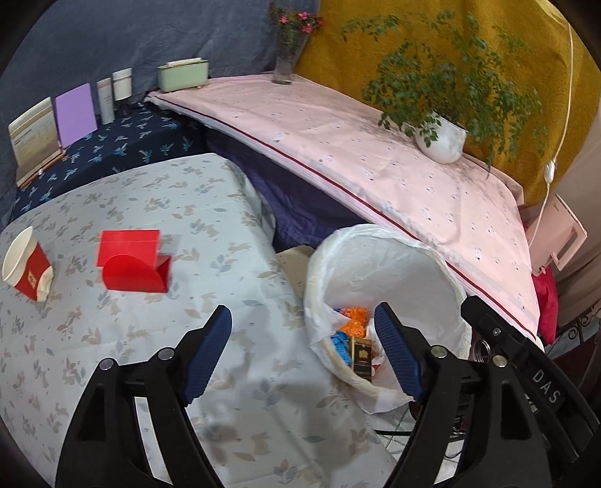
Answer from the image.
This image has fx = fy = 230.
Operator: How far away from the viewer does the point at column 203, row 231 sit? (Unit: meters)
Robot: 0.292 m
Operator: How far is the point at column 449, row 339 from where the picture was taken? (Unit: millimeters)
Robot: 260 mm
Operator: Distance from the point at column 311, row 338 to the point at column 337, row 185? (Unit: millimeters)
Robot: 259 mm
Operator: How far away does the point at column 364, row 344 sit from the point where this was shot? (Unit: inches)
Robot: 15.0 in
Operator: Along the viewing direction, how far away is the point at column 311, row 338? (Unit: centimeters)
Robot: 21.4 cm
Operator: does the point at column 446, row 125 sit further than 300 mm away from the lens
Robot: yes
